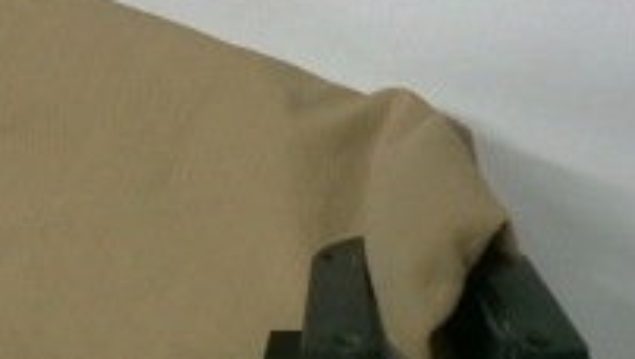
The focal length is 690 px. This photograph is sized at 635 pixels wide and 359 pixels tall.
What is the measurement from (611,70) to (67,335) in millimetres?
118

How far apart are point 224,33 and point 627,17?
0.302 feet

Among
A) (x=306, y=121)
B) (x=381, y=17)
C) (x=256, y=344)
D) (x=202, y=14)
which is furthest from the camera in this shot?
(x=202, y=14)

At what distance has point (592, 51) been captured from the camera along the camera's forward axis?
0.130m

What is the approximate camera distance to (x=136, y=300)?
0.443 ft

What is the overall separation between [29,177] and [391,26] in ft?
0.314

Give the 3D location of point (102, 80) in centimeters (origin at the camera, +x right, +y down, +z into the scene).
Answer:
(-5.4, -2.4, 17.9)

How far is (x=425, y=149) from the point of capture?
110 mm

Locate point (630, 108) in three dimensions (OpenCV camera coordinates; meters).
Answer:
(0.056, -0.013, 0.122)

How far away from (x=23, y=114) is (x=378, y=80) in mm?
98

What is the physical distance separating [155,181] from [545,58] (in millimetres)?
86

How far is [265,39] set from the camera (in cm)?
16.7

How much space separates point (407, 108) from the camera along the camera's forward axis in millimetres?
127

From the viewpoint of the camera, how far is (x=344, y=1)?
0.532 feet

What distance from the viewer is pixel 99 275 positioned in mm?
146

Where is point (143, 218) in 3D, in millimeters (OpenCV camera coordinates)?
(-37, 9, 149)

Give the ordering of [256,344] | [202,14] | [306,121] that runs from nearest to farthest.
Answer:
[256,344]
[306,121]
[202,14]

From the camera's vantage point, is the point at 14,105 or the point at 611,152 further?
the point at 14,105

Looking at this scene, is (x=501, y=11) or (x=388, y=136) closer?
(x=388, y=136)

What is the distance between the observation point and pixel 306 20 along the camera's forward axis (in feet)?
0.539

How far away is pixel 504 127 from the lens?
13.0 centimetres
